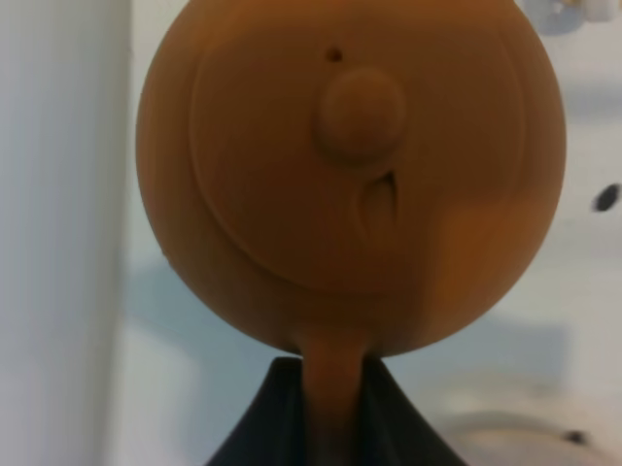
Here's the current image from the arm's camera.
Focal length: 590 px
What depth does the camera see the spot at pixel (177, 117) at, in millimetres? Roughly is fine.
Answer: 97 millimetres
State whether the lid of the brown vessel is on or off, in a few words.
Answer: on, covering the top
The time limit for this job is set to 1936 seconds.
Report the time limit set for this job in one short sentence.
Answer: The time limit is 1936 seconds.
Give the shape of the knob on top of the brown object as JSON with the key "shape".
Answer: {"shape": "round"}
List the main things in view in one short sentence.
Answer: A brown lidded vessel, dark gripper fingers, a pale surface and a partly visible round whitish item near the bottom right are in view.
